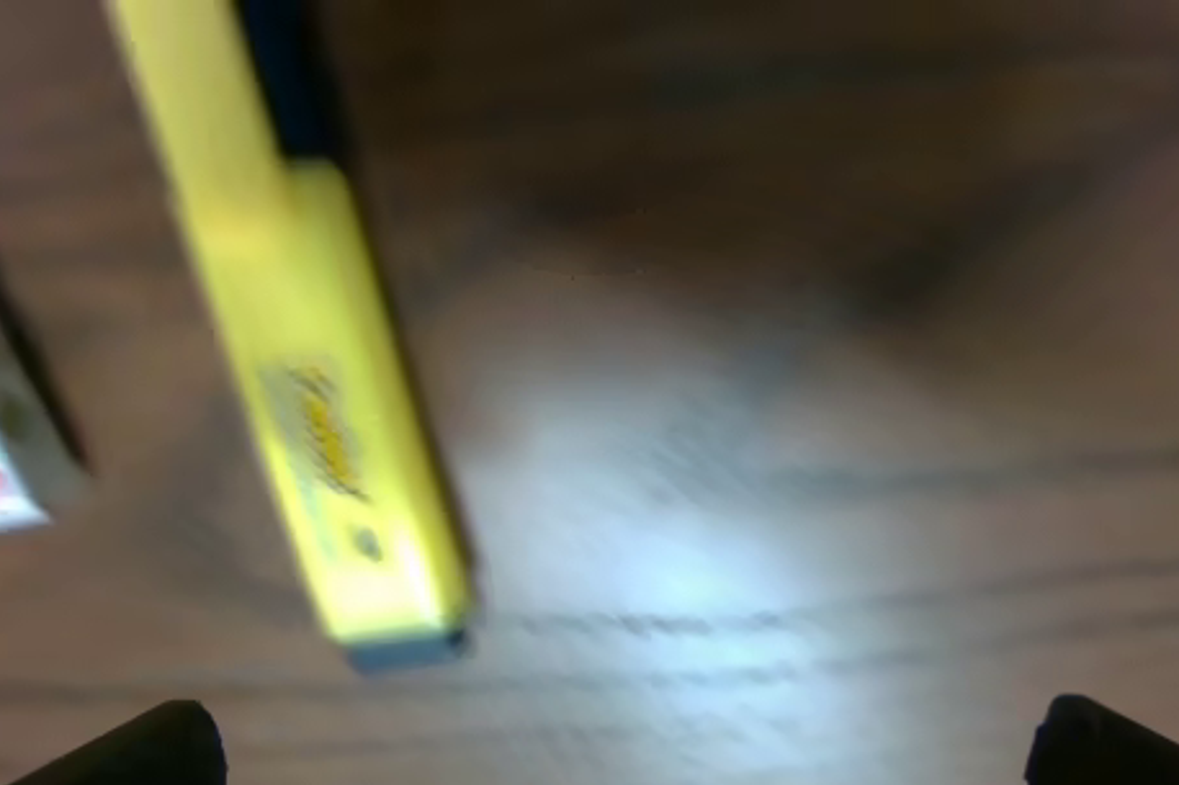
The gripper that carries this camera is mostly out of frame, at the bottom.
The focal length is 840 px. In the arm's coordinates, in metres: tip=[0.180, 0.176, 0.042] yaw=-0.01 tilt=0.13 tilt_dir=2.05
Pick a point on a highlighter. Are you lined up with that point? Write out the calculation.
Highlighter: pixel (312, 387)
Going straight down, the gripper lands at: (639, 557)
Error right in the image: about -0.049 m
Error up in the image: about 0.034 m
Image right, in the arm's axes = (cos(yaw), sin(yaw)) = (cos(-0.01), sin(-0.01)) = (1.000, -0.010)
Image up, in the arm's axes = (-sin(yaw), cos(yaw)) = (0.010, 1.000)
Move = error right * image right + error up * image up = -0.049 * (1.000, -0.010) + 0.034 * (0.010, 1.000) = (-0.049, 0.034) m
New position = tip + move = (0.180, 0.176) + (-0.049, 0.034) = (0.131, 0.210) m
Length of the move = sqrt((-0.049)^2 + 0.034^2) = 0.060 m
Lined up (within 0.02 m)? 0.060 >= 0.02, so no
